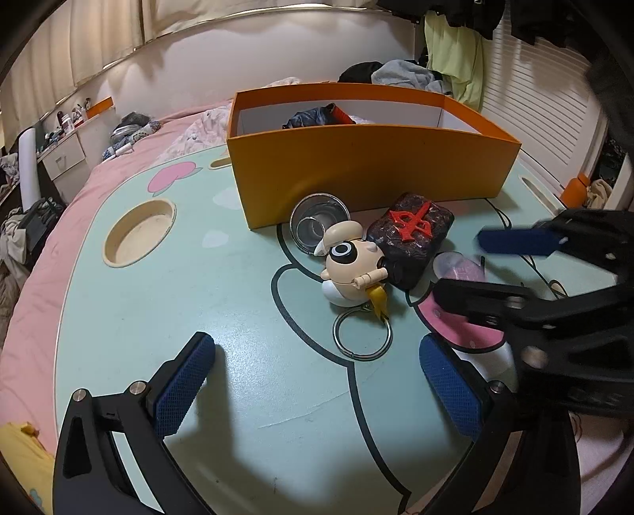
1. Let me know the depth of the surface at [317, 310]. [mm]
127 mm.
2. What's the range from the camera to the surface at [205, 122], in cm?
75.0 cm.
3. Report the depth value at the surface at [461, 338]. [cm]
11.5 cm.
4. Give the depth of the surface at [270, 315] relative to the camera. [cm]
12.4 cm.
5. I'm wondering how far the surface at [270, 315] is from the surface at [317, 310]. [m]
0.025 m.
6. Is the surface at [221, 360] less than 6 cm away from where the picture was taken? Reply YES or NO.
NO.
